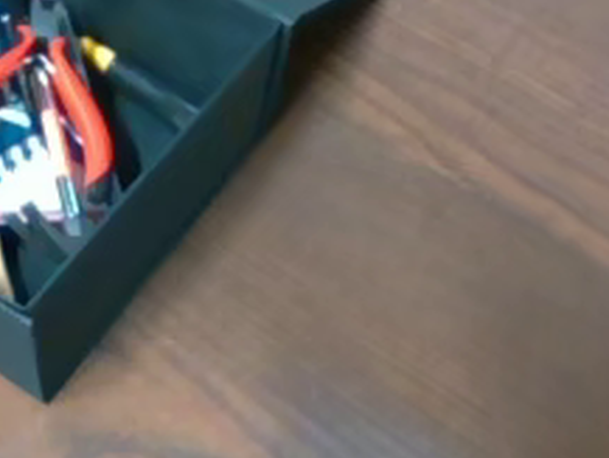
What's the depth to the surface at (517, 386)?
Around 42.2 cm

In this picture, how far from the camera is the surface at (178, 352)?
Around 39.8 cm

Work out how far the surface at (489, 391) is from the surface at (394, 327).
Around 4.9 cm

How far away does the surface at (166, 400) sit from the point where this was shot?
Around 38.4 cm

Need depth of the surface at (130, 116) from the camera.
Around 45.9 cm

Can you estimate how far the surface at (517, 386) is from the surface at (352, 380)?
Around 7.3 cm

